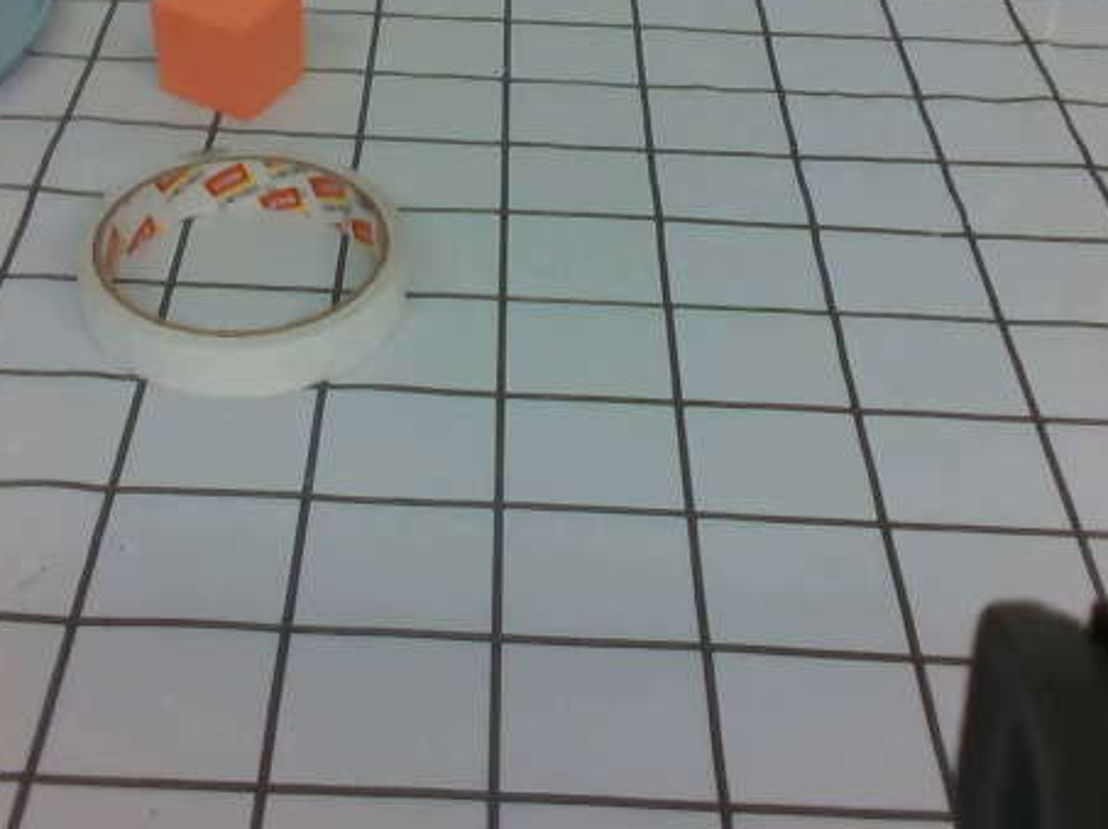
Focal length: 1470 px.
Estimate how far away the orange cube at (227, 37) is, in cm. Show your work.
Actual span ~ 4.9 cm
Edge pixels: (155, 37), (302, 37)
Span in pixels = 302 - 155 = 147 px
Depth = focal length * actual span / span in pixels = 1470 * 4.9 / 147 = 49.0 cm
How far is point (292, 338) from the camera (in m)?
0.398
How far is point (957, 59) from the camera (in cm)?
55.7
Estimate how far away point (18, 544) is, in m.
0.361
